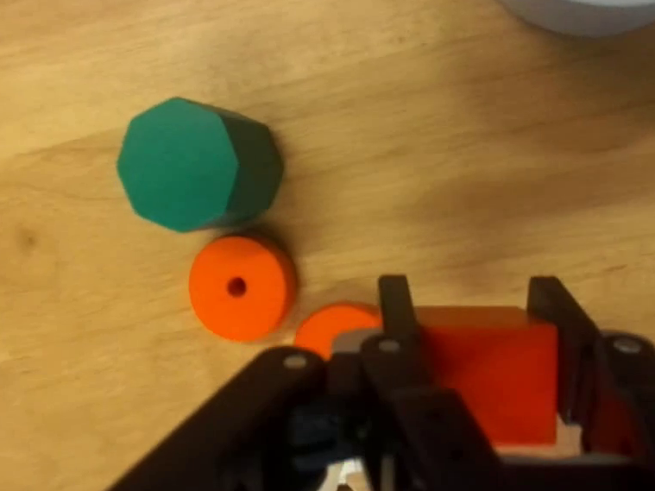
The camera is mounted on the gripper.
(1) If the photo is cropped starting at the upper edge, would the orange disc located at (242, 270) be removed before the green block located at (199, 160)?
Solution: no
(2) With sorted(objs, key=lambda o: o.x), would the green block located at (199, 160) appear before or after a detection at the image's centre column?
Solution: before
(3) Which way should the camera pan to push the green block located at (199, 160) out of the frame as quickly as possible: right or left?
Solution: right
